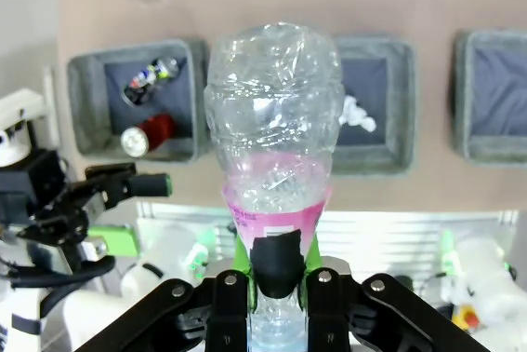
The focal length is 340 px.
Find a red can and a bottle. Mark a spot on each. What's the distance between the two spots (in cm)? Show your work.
Red can: at (143, 138), depth ≈ 56.6 cm
Bottle: at (273, 93), depth ≈ 9.1 cm
Difference across the image ≈ 18.9 cm
Depth difference = 56.6 - 9.1 = 47.5 cm
Distance = √(difference across the image² + depth difference²) = √(18.9² + 47.5²) = 51.1 cm
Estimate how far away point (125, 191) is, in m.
0.331
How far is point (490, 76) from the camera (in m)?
0.498
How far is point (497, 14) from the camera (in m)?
0.464
